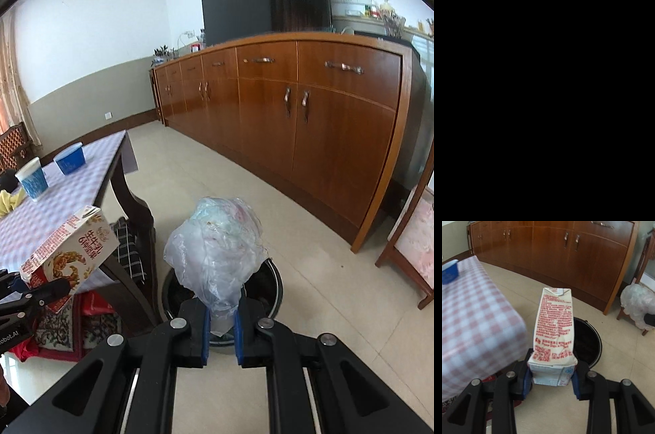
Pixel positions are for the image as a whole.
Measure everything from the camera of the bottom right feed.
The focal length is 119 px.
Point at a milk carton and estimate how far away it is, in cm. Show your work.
Pixel: (554, 325)
Opposite edges: (533, 332), (574, 340)
Size in pixels = √((574 − 533)² + (340 − 332)²) = 42 px
True size ≈ 3.4 cm
Depth = focal length × true size ÷ size in pixels = 119 × 3.4 ÷ 42 = 9.6 cm
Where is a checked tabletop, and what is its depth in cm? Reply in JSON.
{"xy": [463, 325], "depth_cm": 14.7}
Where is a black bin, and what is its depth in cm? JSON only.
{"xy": [588, 343], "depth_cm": 49.9}
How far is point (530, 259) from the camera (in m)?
1.01
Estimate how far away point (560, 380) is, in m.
0.10
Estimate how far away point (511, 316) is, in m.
0.17
